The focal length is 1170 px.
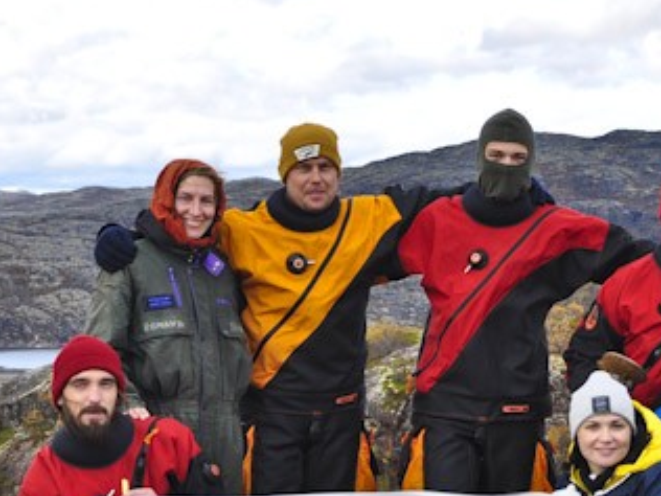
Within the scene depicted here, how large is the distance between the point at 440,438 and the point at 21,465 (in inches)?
1678

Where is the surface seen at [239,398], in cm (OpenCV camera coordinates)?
(-91, 152, 1171)

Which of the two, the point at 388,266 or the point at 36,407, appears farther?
the point at 36,407

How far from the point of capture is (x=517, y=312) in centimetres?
1123

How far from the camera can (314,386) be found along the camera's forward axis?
461 inches

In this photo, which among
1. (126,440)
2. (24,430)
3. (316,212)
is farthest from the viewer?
(24,430)

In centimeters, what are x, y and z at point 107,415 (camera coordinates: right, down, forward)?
(-186, 141, 984)

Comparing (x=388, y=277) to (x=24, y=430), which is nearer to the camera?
(x=388, y=277)

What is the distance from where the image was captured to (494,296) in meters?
11.2

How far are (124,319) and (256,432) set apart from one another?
68.7 inches

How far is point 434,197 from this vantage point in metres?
12.3

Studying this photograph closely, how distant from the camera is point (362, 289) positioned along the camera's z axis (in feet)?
39.3

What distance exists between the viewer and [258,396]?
38.8 ft

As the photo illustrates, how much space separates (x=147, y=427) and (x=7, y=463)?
1702 inches

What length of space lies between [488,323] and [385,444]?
3076cm

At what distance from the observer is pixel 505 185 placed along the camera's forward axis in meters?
11.4

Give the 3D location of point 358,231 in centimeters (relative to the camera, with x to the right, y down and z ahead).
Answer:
(29, -16, 1194)

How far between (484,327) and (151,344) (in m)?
3.24

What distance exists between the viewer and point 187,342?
11.4 m

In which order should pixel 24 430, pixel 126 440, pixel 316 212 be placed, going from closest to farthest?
1. pixel 126 440
2. pixel 316 212
3. pixel 24 430

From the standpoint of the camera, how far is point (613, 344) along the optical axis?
36.0 feet

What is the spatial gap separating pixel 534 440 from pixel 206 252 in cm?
374
